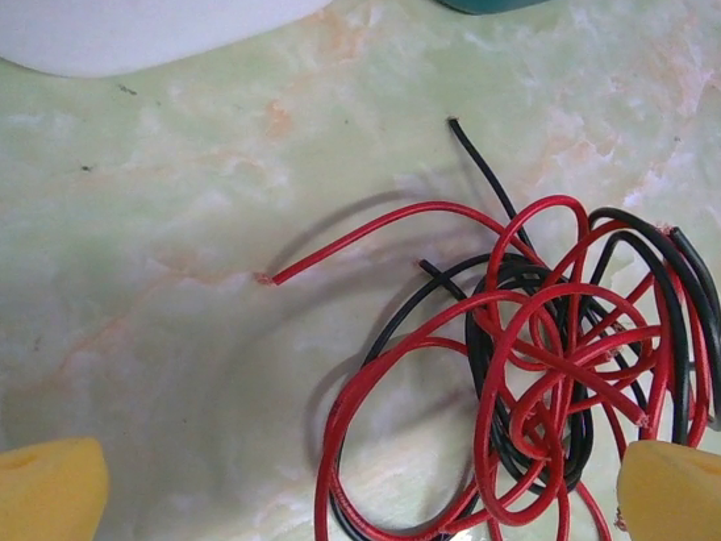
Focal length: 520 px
> what's the real distance the bench at (132, 220) to the point at (438, 345)
Measure in cm. Just the number.
10.8
> what's the real distance the point at (422, 77) to the point at (416, 244)
Measure in cm. Just the number.
7.4
> what's the real distance the point at (683, 223) to the point at (674, 117)
Measure in cm. Just the number.
6.4
